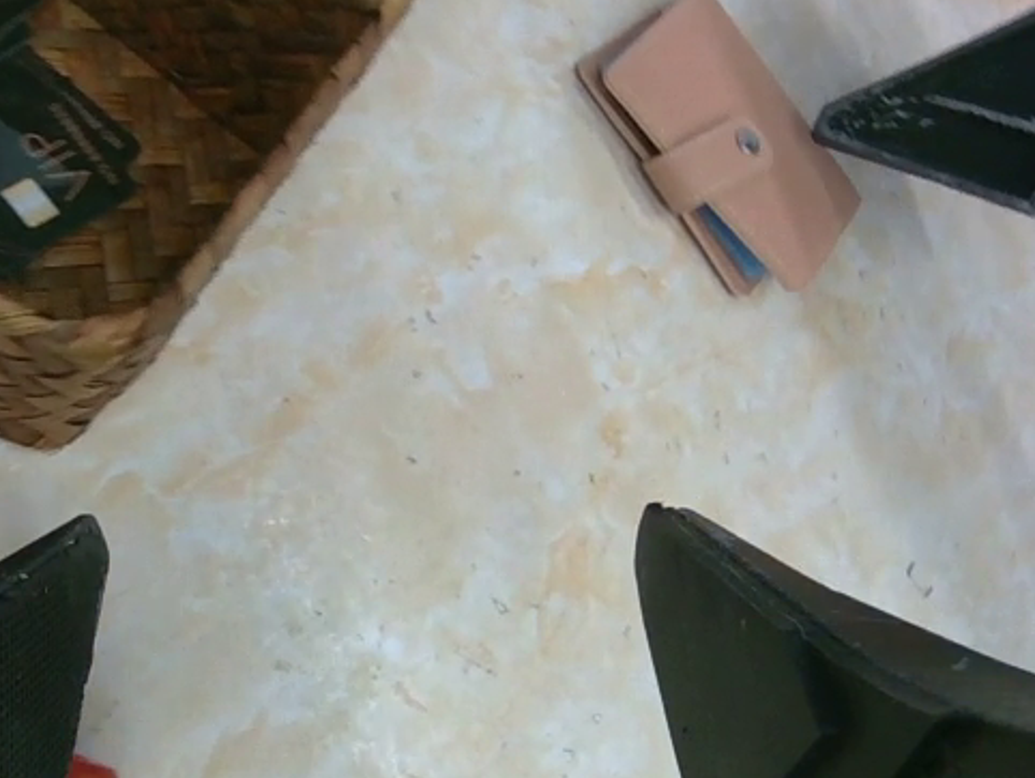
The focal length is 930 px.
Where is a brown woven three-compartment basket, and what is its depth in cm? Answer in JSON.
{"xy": [213, 24], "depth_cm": 23.2}
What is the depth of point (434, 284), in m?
0.28
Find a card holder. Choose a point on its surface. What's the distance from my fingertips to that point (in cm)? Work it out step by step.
Where the fingertips would meet: at (384, 533), depth ≈ 14.9 cm
Card holder: at (759, 192), depth ≈ 33.1 cm
Forward = object depth - fingertip depth = 33.1 - 14.9 = 18.2 cm
Right of the fingertips ≈ 13.4 cm
Down from the fingertips ≈ -9.8 cm
Total distance = √(forward² + right² + down²) = √(18.2² + 13.4² + (-9.8)²) = 24.6 cm
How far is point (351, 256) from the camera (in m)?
0.27
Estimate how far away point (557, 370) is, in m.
0.30
